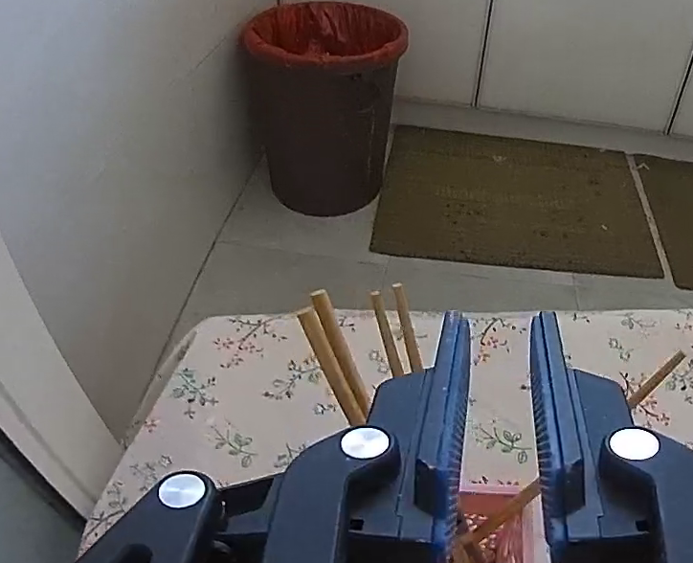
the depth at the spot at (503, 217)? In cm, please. Somewhere near 100.3 cm.
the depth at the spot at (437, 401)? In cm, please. Somewhere near 9.6 cm.
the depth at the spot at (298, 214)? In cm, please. Somewhere near 101.5 cm.
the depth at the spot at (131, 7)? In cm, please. Somewhere near 57.2 cm.
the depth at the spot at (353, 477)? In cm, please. Somewhere near 7.9 cm.
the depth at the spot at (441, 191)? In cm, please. Somewhere near 105.3 cm.
